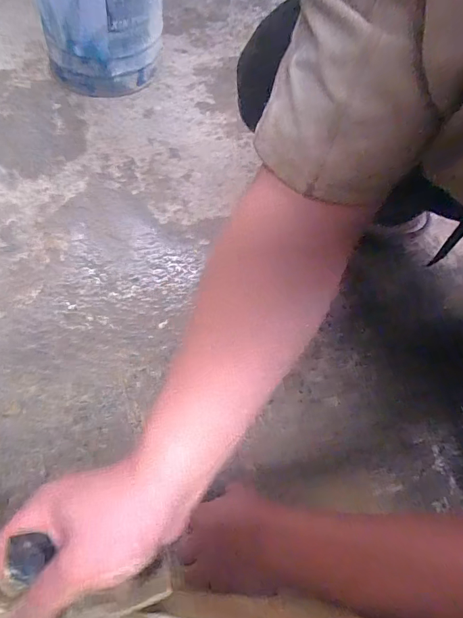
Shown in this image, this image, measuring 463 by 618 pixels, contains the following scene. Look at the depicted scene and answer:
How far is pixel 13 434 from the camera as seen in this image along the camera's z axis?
0.548m

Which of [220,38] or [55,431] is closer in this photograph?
[55,431]

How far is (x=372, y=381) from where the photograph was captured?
68.4 centimetres

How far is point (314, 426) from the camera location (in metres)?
0.651

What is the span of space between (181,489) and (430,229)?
69.8cm

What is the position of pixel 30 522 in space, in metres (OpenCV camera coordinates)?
(-0.137, 0.141, 0.270)

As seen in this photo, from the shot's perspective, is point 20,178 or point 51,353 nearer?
point 51,353

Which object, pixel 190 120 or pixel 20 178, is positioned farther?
pixel 190 120

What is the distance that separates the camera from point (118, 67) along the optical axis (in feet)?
2.602

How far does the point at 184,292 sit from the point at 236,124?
44.1cm

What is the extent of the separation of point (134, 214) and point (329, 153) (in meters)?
0.531

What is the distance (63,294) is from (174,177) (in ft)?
1.055

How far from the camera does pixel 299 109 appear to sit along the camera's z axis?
0.269m

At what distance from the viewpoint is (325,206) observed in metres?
0.299

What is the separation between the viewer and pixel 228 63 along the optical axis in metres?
0.963

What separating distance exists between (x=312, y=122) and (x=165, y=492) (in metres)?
0.261

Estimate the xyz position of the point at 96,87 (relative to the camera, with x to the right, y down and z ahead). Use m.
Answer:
(-0.299, -0.496, 0.820)

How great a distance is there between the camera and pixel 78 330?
625 mm

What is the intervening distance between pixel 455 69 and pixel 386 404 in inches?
21.01

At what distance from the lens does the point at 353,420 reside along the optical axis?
65.6 cm

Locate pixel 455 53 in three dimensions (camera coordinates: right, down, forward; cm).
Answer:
(11.1, -13.0, 20.6)

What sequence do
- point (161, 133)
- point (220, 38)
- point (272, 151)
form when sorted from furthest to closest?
point (220, 38) > point (161, 133) > point (272, 151)

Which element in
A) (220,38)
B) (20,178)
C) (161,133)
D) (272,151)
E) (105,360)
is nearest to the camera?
(272,151)
